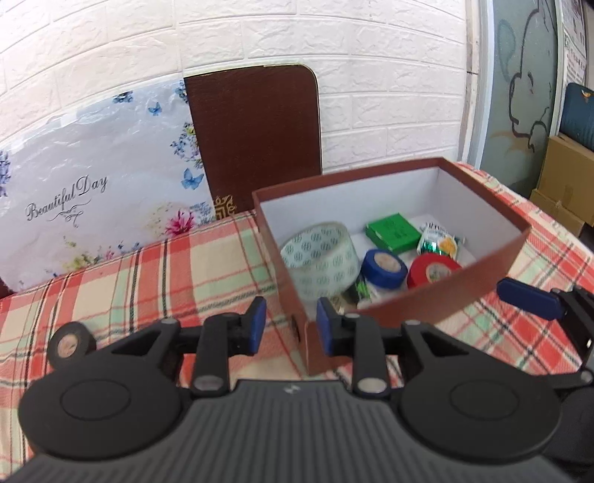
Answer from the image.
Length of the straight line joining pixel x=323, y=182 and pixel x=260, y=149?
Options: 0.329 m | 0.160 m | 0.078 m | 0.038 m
0.160 m
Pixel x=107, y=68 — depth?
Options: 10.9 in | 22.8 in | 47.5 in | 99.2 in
10.9 in
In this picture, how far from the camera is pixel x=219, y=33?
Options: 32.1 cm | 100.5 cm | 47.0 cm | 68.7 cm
32.1 cm
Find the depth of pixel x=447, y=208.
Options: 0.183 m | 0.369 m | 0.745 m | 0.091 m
0.369 m
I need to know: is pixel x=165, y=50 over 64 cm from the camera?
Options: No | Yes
No
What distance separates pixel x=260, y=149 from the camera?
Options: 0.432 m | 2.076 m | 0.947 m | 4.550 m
0.432 m
